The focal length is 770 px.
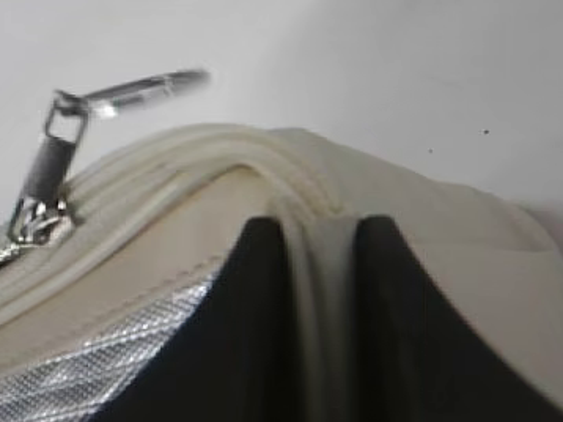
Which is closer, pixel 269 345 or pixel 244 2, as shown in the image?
pixel 269 345

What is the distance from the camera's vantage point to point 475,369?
7.9 cm

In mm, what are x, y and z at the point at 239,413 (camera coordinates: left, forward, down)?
(4, 73, 18)

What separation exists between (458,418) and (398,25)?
0.729ft

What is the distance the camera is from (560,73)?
238 millimetres

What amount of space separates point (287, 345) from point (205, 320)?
0.016 metres

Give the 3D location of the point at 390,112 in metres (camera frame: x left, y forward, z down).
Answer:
(-0.039, 0.274, -0.035)

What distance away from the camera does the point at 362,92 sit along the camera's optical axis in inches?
11.11

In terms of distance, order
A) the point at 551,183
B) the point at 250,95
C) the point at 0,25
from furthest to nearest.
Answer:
the point at 0,25, the point at 250,95, the point at 551,183

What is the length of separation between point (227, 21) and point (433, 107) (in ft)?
0.351

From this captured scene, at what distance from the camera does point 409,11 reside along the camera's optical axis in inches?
10.70

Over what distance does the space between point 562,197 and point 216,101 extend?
151 mm

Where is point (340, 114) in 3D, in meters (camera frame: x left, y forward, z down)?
(-0.022, 0.287, -0.036)

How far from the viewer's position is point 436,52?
264 mm

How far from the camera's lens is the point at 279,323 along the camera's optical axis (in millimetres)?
98

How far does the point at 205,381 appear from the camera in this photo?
0.079m

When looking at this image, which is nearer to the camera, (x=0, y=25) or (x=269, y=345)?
(x=269, y=345)

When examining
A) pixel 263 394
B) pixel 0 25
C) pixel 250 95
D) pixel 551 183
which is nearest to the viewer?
pixel 263 394

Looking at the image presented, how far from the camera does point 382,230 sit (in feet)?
0.360

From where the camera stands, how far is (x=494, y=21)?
0.252 m

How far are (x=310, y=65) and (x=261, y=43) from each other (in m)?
0.027

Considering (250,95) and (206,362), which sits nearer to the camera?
(206,362)
